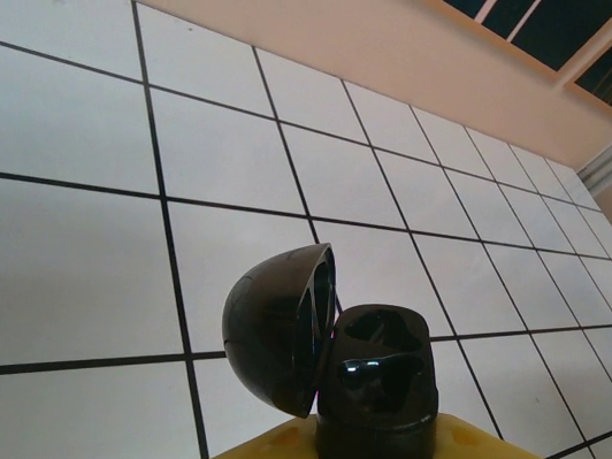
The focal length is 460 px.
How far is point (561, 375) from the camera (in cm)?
39.7
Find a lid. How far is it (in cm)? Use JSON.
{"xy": [278, 307], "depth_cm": 7.2}
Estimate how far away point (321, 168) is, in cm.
36.6
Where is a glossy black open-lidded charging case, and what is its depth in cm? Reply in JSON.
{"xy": [368, 362], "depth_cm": 8.0}
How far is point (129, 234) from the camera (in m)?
0.24
